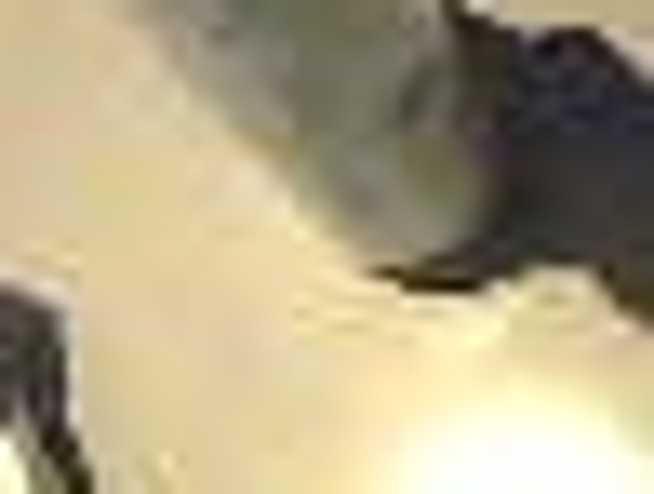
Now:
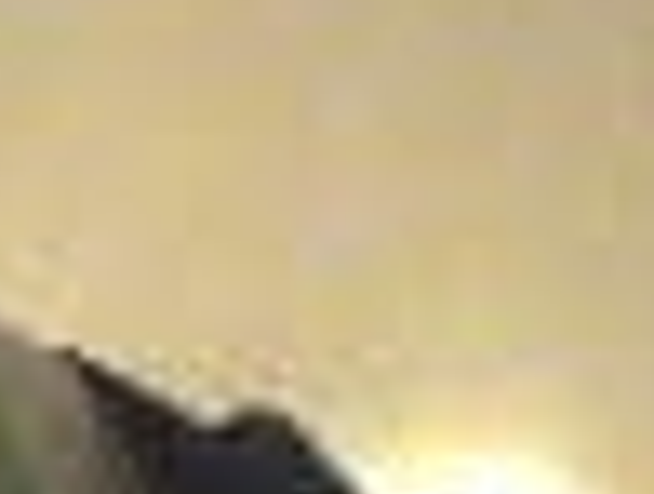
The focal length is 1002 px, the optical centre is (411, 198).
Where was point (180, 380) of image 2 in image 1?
[506, 10]
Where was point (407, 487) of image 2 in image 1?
out of view
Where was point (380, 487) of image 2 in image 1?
out of view
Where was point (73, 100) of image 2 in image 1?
out of view
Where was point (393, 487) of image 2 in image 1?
out of view
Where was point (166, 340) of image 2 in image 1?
out of view
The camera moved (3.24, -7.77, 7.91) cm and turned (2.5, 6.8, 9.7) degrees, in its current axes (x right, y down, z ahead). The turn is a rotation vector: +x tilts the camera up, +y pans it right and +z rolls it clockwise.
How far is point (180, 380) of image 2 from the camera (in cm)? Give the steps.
Same point in image 1: (506, 10)
Lens distortion: small
Corrected for the turn = (506, 10) rotated by (-2.5, -6.8, -9.7) degrees = (358, 52)
Parallax in y = 52 − 380 = -328 px
Pixels from centre = 52 − 198 = -146 px
Depth = (focal length × move down − pixels from centre × move ahead) ÷ parallax = (1002 × (-7.77) − (-146) × 7.91) ÷ (-328) = (-7785.54 − (-1154.86)) ÷ (-328) = -6630.68 ÷ (-328) = 20.2 cm
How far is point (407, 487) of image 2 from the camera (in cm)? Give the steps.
Same point in image 1: out of view, so can't triangulate
Depth by eye ≈ 17.1 cm
